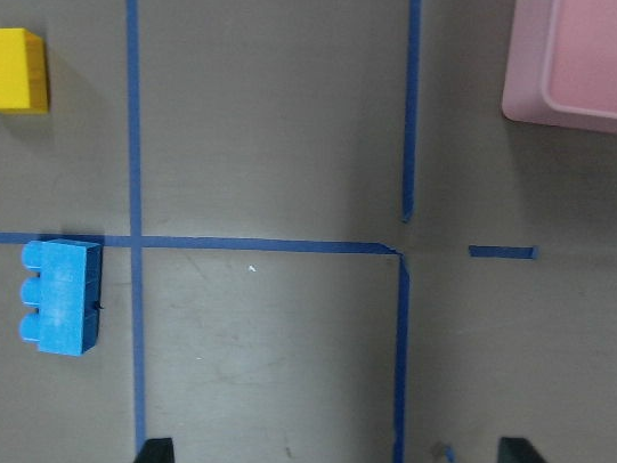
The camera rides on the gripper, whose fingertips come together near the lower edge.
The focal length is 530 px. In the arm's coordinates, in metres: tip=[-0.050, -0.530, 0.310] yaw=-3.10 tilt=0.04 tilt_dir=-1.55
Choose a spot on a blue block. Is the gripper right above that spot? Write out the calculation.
Blue block: at (63, 294)
Going straight down, the gripper lands at: (314, 294)
Offset right in the picture ≈ -0.213 m
Offset up in the picture ≈ 0.008 m
Picture right, in the arm's axes = (cos(yaw), sin(yaw)) = (cos(-3.10), sin(-3.10)) = (-0.999, -0.042)
Picture up, in the arm's axes = (-sin(yaw), cos(yaw)) = (0.042, -0.999)
Move = offset right × picture right + offset up × picture up = -0.213 × (-0.999, -0.042) + 0.008 × (0.042, -0.999) = (0.213, 0.001) m
Target = tip + move = (-0.050, -0.530) + (0.213, 0.001) = (0.163, -0.529) m
Distance to move = √(0.213² + 0.001²) = 0.213 m
Lined up (within 0.02 m)? 0.213 ≥ 0.02, so no
